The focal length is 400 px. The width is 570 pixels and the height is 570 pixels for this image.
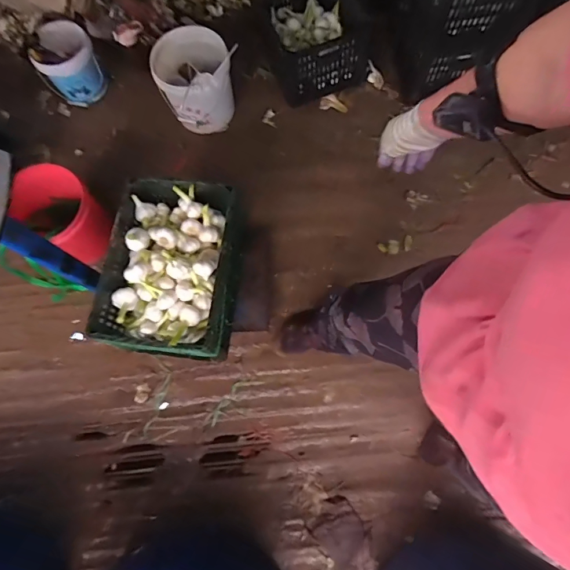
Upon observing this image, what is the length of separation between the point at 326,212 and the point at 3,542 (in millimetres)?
1310

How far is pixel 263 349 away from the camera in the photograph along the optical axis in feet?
3.899

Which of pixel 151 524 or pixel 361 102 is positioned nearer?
pixel 151 524

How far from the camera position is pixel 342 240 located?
1257 mm

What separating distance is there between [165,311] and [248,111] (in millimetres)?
812

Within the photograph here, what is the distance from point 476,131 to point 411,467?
0.983 m

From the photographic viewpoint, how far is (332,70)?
52.07 inches

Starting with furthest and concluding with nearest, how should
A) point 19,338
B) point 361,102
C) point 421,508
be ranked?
point 361,102 → point 19,338 → point 421,508

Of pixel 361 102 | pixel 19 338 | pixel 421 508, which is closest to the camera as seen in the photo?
pixel 421 508

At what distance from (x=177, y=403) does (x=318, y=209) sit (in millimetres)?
726

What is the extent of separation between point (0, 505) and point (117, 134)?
1.158 m

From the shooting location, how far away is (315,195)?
1.293 m

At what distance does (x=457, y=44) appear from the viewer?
117.1 centimetres

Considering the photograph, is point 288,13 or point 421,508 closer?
point 421,508

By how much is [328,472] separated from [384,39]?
4.657ft

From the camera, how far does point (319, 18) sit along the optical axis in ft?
4.508

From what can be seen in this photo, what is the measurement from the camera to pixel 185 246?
1.004m

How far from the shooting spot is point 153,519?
1.099 m

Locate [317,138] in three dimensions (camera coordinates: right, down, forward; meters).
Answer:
(0.112, -0.501, 1.369)

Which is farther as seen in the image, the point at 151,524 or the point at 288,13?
the point at 288,13

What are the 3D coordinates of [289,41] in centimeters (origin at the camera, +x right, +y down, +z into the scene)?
(1.7, -84.3, 138.9)

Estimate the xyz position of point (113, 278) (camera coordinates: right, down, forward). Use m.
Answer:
(-0.426, -0.015, 1.000)

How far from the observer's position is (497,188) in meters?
1.257
